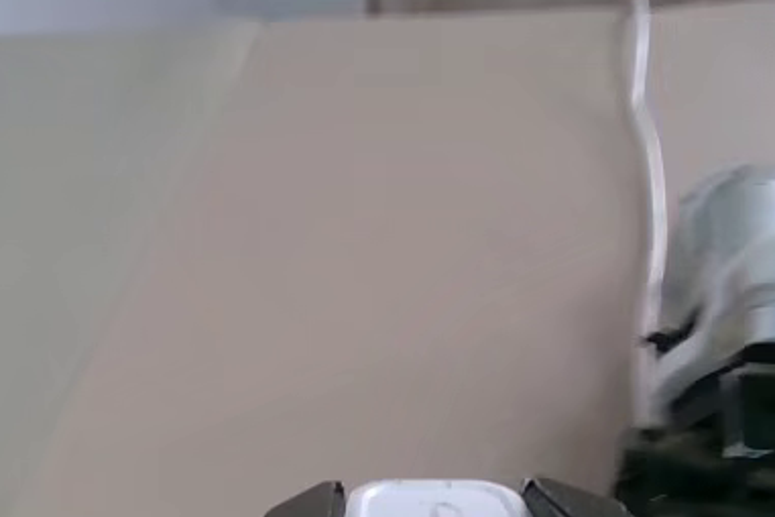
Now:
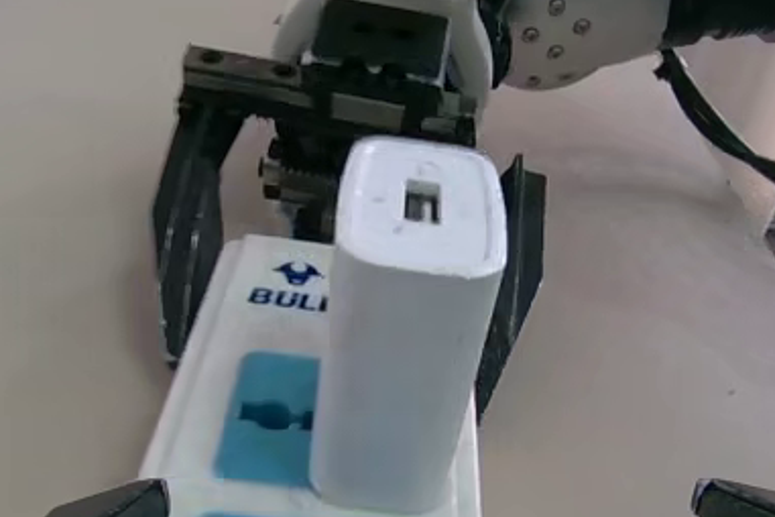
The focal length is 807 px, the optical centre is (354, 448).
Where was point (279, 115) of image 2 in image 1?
[707, 472]
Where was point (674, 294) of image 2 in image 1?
out of view
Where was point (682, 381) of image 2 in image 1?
out of view
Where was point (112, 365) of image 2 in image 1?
out of view
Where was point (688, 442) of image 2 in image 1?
out of view
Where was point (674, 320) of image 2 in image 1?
out of view
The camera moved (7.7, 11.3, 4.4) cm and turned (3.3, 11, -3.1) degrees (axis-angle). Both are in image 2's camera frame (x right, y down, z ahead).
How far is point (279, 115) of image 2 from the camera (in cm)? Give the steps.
Match in image 1: (707, 472)
Lens distortion: small
Corrected for the turn = (707, 472) rotated by (-3.3, -11, 3.1) degrees = (533, 530)
Parallax in y = 530 - 115 = 415 px
Pixels from centre = 530 - 448 = 82 px
Depth = (focal length * move down - pixels from centre * move ahead) / parallax = (807 * 11.3 - 82 * 4.4) / 415 = (9119.1 - 360.8) / 415 = 8758.3 / 415 = 21.1 cm
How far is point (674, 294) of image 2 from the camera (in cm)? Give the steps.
Match in image 1: out of view, so can't triangulate
Depth by eye: about 25.0 cm
